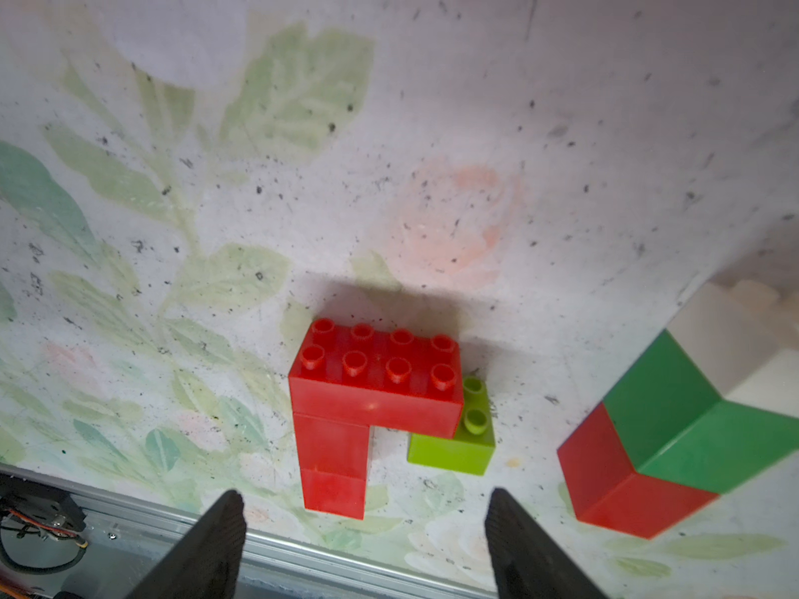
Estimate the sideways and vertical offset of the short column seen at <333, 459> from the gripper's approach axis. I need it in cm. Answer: It's 1.5 cm to the left and 3.3 cm down in the gripper's frame.
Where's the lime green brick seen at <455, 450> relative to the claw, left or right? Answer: The lime green brick seen at <455, 450>? right.
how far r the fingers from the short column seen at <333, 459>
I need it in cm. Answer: I estimate 5.7 cm.
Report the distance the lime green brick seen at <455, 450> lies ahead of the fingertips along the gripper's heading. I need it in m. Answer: Roughly 0.031 m.
